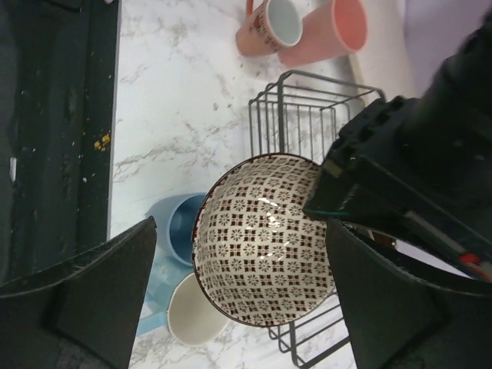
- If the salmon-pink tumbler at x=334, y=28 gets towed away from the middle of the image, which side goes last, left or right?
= left
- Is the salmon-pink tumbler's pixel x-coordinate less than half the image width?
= no
